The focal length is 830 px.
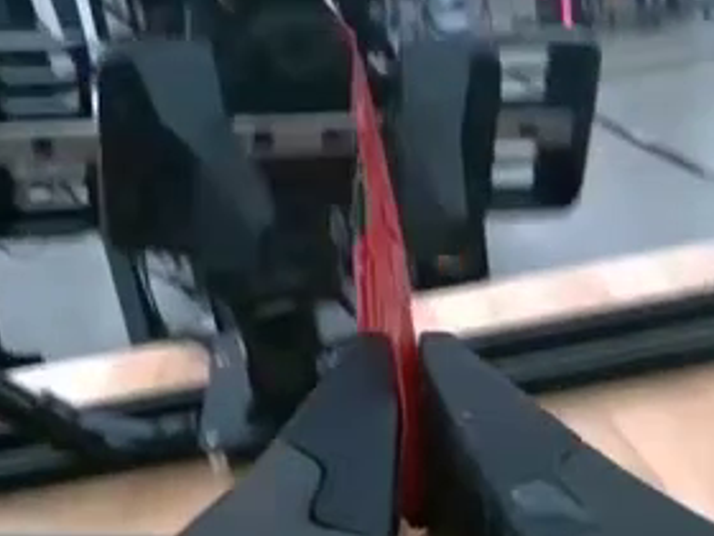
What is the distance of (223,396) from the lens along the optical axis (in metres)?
0.59

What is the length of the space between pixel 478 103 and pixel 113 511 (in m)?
0.40

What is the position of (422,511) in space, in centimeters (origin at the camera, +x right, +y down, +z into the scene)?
(0.7, 2.7, 9.1)

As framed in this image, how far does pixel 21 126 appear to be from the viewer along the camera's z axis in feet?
0.75

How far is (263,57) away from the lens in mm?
247

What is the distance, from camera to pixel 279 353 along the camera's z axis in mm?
540

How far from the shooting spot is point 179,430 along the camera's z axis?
57.1 centimetres

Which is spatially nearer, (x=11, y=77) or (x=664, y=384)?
(x=11, y=77)

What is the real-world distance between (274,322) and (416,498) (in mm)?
446

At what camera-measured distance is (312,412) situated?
0.272 feet

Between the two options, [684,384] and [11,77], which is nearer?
[11,77]

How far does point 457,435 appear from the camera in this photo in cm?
7.8

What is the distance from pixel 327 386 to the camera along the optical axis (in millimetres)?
90

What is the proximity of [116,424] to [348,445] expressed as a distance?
0.53 meters

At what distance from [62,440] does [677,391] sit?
0.41 meters

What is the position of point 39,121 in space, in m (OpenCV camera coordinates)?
(-0.092, -0.042, 0.233)

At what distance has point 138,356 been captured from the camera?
0.74 m

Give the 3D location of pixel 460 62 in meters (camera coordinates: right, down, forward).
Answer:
(0.029, -0.058, 0.234)

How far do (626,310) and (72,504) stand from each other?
0.42 metres

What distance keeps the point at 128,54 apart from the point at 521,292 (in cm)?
56.9
